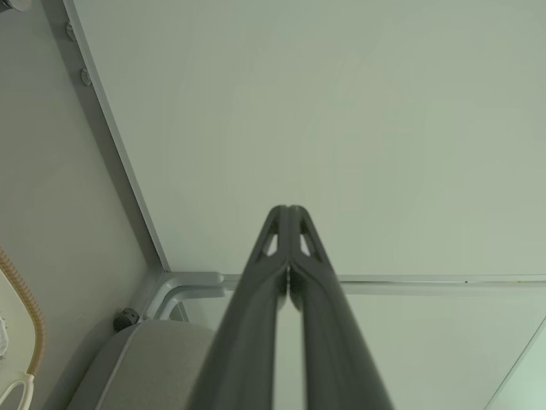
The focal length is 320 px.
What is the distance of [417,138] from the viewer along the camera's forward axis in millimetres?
636

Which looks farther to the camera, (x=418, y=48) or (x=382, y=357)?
(x=382, y=357)

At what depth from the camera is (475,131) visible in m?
0.611

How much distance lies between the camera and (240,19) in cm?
54.5

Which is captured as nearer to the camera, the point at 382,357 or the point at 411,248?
the point at 411,248

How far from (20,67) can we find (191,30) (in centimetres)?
30.8

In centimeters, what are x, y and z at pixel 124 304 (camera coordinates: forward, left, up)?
(85.9, 40.1, -26.8)

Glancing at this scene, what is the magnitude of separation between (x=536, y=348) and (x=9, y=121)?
1533 mm

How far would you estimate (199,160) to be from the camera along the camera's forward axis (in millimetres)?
722

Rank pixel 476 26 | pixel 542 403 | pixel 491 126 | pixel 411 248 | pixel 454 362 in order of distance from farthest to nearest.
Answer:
pixel 542 403 > pixel 454 362 > pixel 411 248 > pixel 491 126 > pixel 476 26

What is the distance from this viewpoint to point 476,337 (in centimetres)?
99.5

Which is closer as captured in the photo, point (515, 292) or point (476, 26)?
point (476, 26)

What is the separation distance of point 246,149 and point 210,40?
22.6 cm

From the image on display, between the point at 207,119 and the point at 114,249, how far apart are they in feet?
1.401

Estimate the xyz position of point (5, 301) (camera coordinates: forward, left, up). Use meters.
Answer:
(0.396, 0.340, -0.123)

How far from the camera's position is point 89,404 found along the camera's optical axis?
58.7cm

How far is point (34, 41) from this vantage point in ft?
1.852

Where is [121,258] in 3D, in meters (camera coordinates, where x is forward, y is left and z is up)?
(0.844, 0.403, -0.141)

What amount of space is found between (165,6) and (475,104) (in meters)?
0.601

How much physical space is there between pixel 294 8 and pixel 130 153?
1.541 feet

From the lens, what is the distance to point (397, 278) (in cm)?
89.0

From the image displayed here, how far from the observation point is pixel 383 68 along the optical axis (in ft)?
1.854

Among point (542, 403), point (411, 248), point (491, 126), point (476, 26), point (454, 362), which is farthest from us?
point (542, 403)
